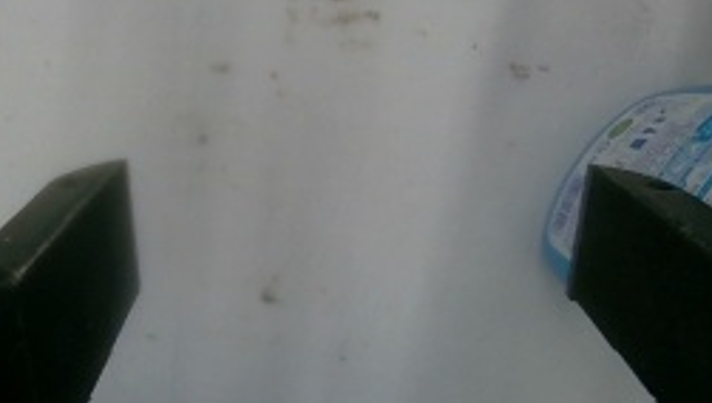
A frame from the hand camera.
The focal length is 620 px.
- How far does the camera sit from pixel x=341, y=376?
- 0.278 m
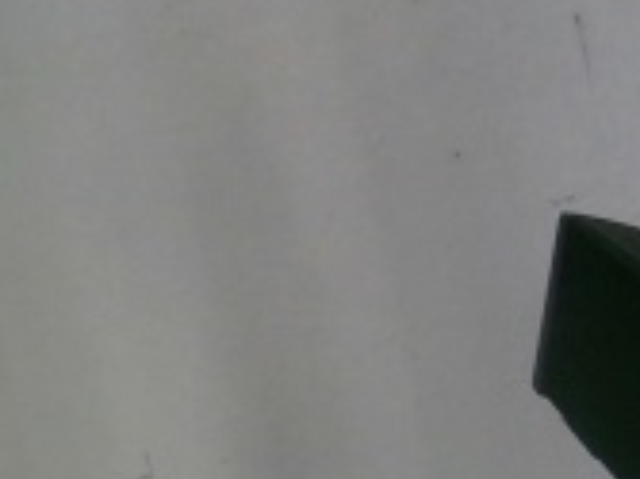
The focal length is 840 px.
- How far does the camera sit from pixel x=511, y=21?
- 0.217 m
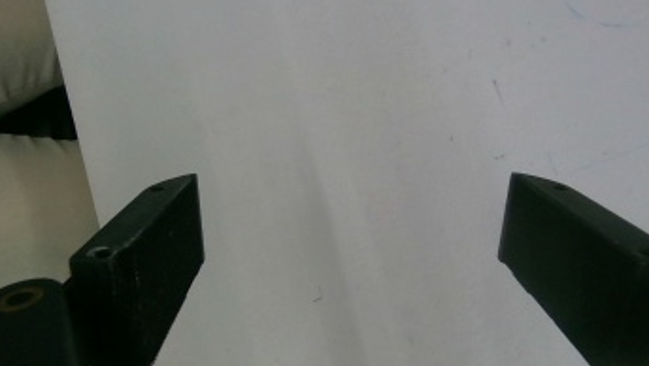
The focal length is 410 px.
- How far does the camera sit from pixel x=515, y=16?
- 0.248 m
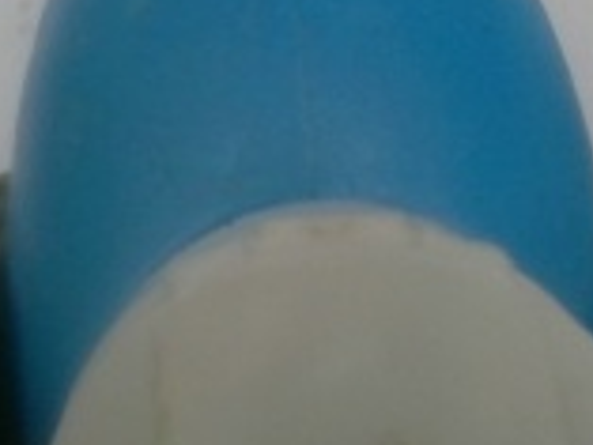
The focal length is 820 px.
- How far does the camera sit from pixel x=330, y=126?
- 0.071 m
